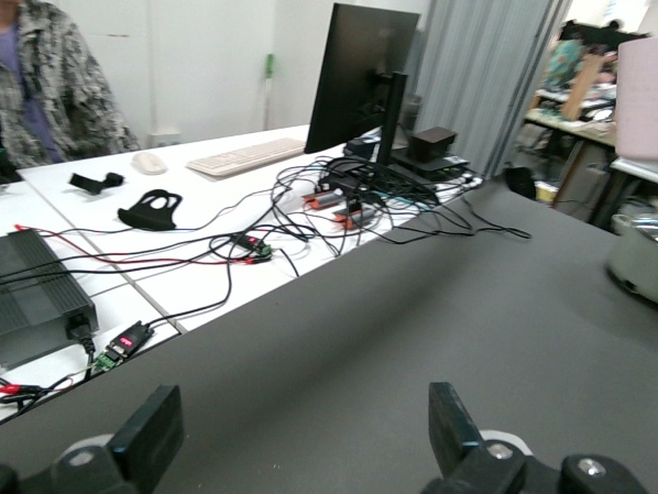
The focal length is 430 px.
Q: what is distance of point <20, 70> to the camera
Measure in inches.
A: 49.9 inches
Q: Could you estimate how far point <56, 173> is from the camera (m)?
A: 1.009 metres
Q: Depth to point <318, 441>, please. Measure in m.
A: 0.529 metres
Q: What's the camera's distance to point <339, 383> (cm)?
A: 61.2 centimetres
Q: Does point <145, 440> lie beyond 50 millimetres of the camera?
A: yes
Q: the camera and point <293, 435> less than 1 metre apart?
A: yes
